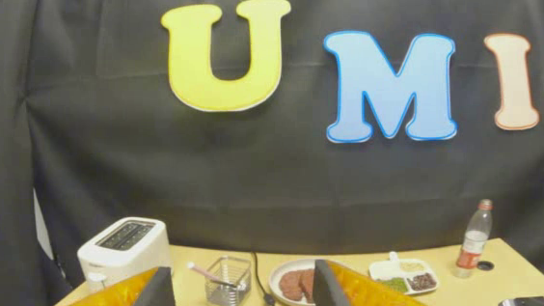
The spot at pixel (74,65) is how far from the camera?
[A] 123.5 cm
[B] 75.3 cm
B
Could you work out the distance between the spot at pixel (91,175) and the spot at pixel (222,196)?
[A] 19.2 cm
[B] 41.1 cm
B
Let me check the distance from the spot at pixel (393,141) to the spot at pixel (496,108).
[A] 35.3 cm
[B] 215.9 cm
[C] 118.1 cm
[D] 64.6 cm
A
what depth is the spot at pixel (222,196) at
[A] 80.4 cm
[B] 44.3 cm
A
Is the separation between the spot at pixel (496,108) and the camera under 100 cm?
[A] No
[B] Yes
B
